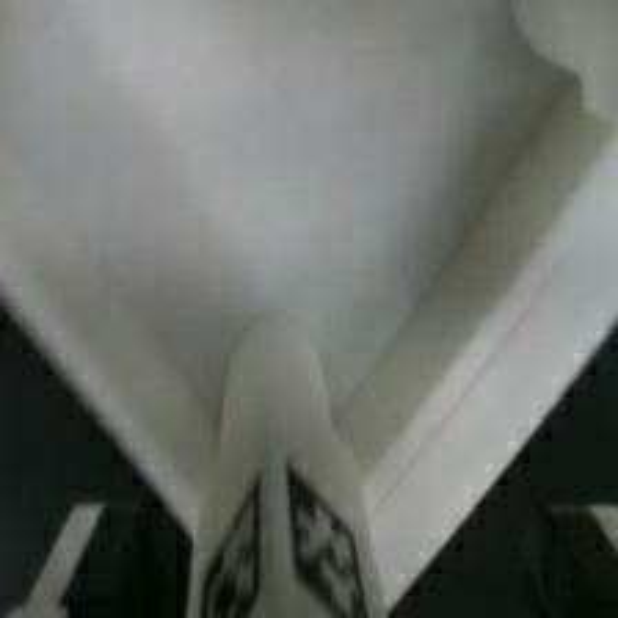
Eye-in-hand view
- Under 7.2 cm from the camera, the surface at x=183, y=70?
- No.
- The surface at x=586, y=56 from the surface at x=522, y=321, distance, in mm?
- They're about 42 mm apart.
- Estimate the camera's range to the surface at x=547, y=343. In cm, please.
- Roughly 12 cm from the viewpoint.
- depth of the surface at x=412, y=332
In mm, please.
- Somewhere near 140 mm.
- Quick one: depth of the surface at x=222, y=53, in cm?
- It's 12 cm away.
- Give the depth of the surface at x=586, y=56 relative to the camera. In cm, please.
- Depth: 11 cm.
